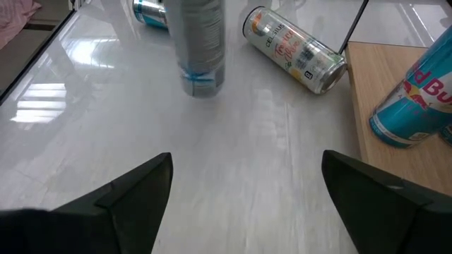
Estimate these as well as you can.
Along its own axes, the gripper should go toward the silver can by 8.3 centimeters to the right and 4.5 centimeters up.
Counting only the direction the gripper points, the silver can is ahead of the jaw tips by 22.2 centimeters.
